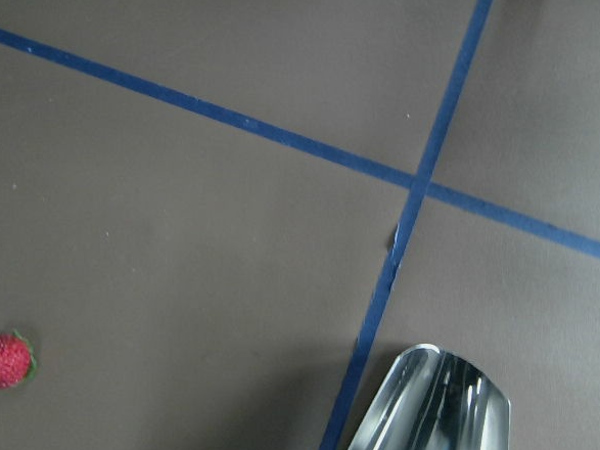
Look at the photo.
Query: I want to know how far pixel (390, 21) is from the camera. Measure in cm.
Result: 32.0 cm
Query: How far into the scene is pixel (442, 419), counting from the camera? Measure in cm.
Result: 27.4 cm
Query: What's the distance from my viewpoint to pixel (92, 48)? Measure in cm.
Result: 33.0 cm
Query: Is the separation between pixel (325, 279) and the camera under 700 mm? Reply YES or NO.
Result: YES
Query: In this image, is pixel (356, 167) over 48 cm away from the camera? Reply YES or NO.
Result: NO
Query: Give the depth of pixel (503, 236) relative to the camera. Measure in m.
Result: 0.303 m
